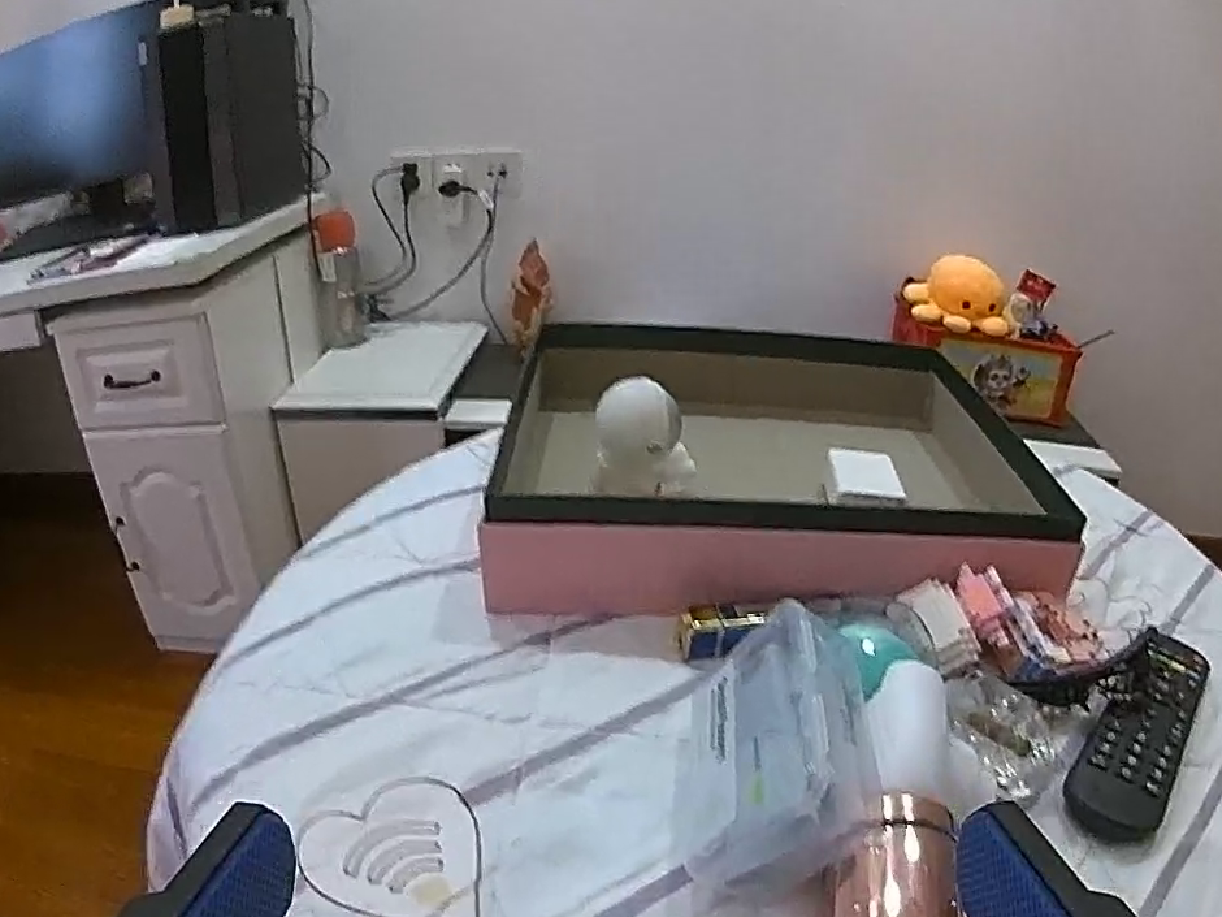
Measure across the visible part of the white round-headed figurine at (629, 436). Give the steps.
Physical size ≈ 4.1 cm
Opposite edges: (597, 436), (680, 436)
Size in pixels = 680 − 597 = 83 px
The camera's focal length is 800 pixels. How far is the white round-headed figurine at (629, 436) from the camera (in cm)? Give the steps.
Distance = focal length × physical size / size in pixels = 800 × 4.1 / 83 = 39.5 cm
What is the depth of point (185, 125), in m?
0.991
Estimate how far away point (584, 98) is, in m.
1.270
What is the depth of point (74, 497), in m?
1.816
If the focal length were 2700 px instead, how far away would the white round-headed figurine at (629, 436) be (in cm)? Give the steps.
Distance = focal length × physical size / size in pixels = 2700 × 4.1 / 83 = 133.4 cm
